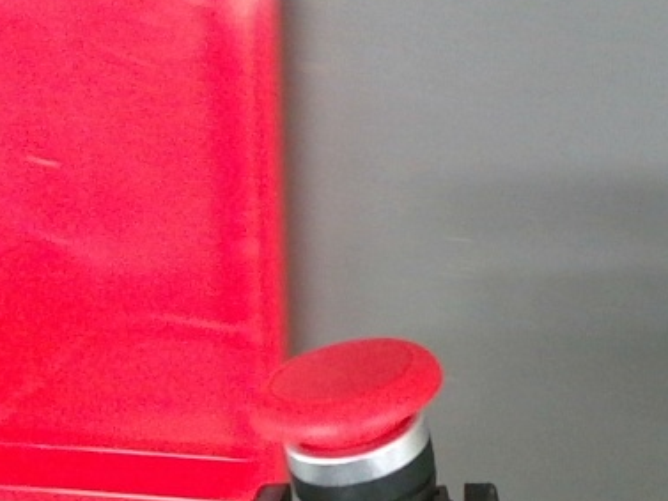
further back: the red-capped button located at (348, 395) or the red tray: the red tray
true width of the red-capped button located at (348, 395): 0.036m
